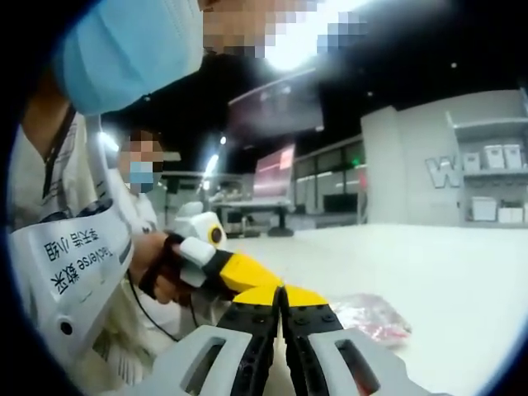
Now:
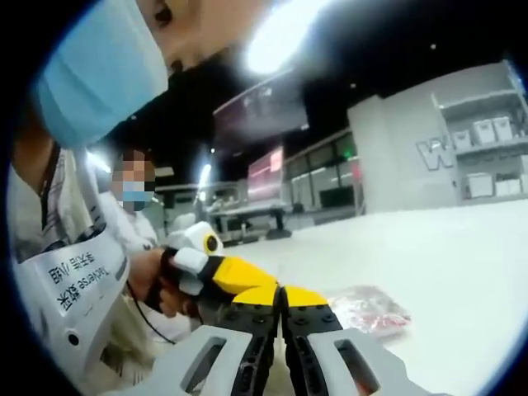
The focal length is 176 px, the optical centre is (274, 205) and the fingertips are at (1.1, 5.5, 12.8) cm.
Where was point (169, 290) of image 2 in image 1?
[167, 277]
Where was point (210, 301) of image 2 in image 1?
[208, 292]
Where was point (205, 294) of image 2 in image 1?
[206, 287]
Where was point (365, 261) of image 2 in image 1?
[367, 270]
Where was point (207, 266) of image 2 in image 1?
[214, 259]
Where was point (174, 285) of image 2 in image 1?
[174, 273]
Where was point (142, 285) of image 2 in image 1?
[140, 269]
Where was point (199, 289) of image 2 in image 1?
[201, 282]
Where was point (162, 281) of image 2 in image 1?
[162, 268]
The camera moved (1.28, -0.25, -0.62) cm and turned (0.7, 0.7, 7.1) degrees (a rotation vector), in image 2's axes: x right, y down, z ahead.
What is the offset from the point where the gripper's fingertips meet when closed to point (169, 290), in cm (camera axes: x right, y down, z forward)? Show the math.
In image 1: (167, 277)
Lens distortion: too large to triangulate
Depth by eye ~ 15.0 cm
Right of the camera ~ -11.5 cm
Down from the camera ~ 9.3 cm
Offset = (right, down, depth) - fingertips = (-11.5, 9.3, 15.0) - (1.1, 5.5, 12.8) = (-12.6, 3.8, 2.2) cm
Is that point where the fingertips would close? no
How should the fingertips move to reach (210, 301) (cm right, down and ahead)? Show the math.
In image 1: (208, 292)
Lens distortion: too large to triangulate
Depth by eye ~ 13.8 cm
Right of the camera ~ -5.9 cm
Down from the camera ~ 8.9 cm
Offset = (right, down, depth) - fingertips = (-5.9, 8.9, 13.8) - (1.1, 5.5, 12.8) = (-7.0, 3.4, 1.0) cm
Is that point where the fingertips would close? no
